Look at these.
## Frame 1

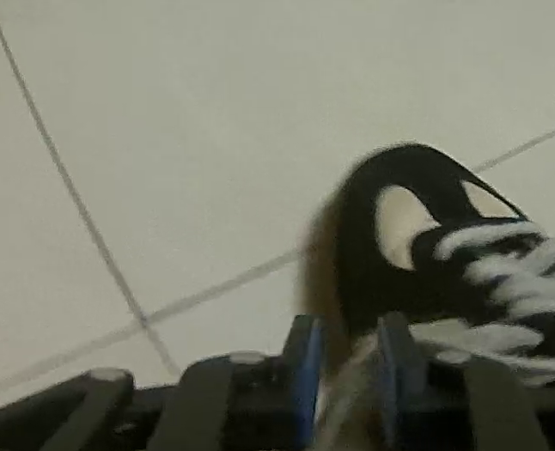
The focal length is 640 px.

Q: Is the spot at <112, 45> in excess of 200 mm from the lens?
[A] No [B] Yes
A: B
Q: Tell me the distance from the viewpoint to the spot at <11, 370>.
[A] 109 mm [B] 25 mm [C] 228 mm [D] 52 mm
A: C
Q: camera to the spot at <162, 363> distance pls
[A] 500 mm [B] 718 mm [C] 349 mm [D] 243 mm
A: D
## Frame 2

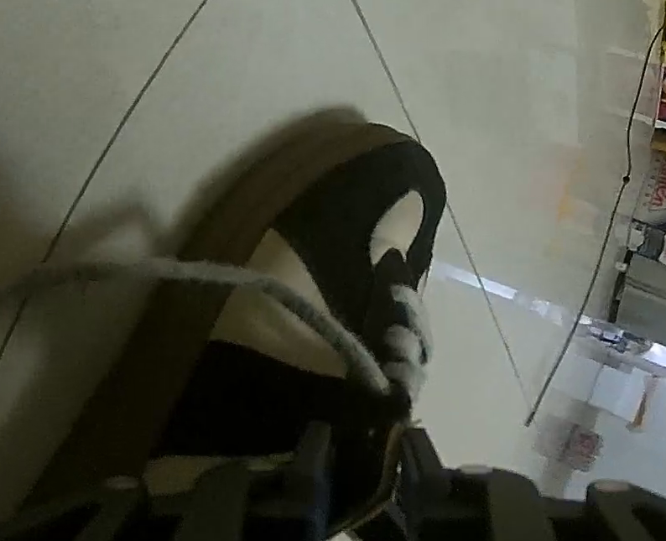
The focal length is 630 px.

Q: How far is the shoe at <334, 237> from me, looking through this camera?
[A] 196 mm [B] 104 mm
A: A
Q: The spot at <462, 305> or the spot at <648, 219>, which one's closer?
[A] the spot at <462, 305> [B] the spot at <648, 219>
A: A
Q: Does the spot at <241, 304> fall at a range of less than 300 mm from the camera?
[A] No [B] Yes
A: B
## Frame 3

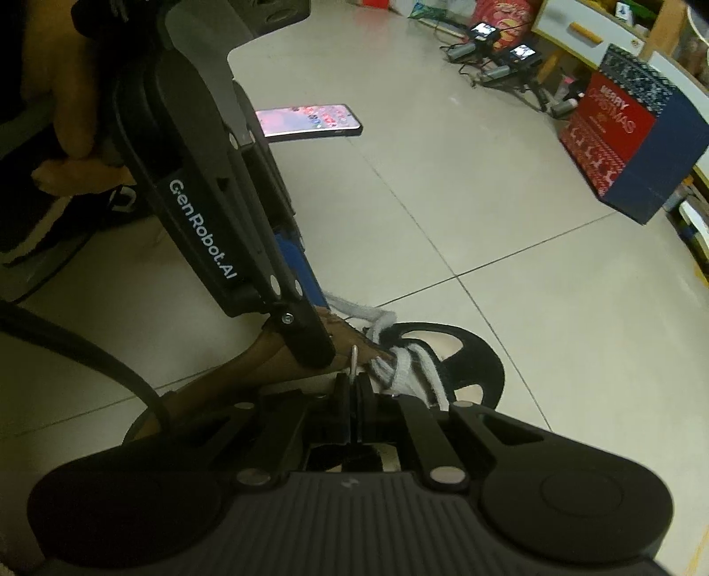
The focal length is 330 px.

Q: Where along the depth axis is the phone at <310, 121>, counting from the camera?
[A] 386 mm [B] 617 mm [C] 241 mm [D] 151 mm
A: A
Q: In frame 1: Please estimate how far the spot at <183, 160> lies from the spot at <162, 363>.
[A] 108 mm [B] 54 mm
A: A
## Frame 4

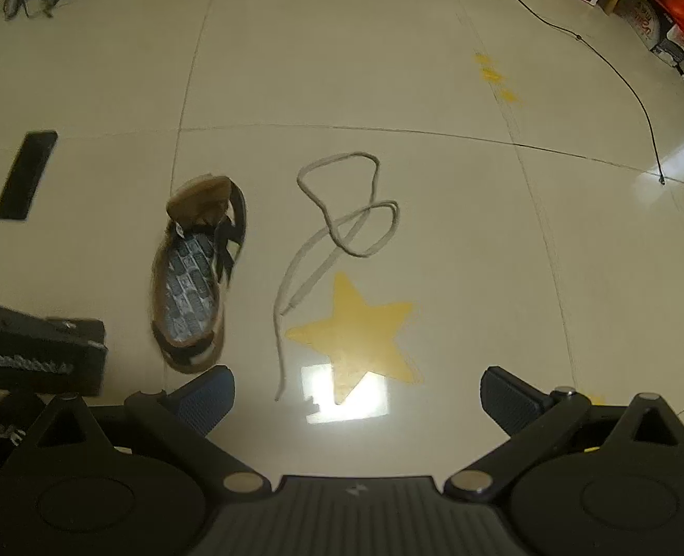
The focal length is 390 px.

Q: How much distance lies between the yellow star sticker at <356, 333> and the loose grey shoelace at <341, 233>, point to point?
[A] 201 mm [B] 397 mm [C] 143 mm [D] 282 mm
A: C
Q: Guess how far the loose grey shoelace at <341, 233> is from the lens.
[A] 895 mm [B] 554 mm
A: B
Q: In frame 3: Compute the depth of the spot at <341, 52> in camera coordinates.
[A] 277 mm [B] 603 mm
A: B
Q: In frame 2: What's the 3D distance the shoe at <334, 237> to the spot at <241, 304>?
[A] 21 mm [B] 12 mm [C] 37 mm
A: C
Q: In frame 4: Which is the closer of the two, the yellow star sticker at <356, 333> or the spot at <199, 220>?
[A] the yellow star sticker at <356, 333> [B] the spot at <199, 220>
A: B
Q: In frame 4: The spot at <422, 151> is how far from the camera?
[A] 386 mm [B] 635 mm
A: B
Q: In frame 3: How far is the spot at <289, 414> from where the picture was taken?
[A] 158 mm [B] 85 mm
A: B
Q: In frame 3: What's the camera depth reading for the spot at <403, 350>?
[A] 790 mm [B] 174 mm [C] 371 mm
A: B
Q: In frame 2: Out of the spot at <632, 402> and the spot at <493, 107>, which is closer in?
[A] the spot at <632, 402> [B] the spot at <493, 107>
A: B
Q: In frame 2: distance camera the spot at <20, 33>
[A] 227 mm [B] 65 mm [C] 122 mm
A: C
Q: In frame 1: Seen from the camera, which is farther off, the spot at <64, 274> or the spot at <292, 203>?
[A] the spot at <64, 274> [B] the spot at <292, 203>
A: B
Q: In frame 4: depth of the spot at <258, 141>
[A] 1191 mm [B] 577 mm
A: B
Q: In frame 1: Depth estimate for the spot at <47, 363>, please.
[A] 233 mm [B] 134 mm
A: A
